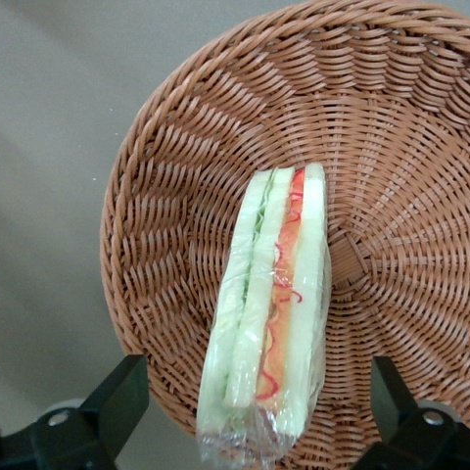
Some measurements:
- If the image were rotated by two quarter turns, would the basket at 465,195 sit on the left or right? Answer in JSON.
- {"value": "left"}
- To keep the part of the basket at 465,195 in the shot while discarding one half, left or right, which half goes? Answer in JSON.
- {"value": "left"}
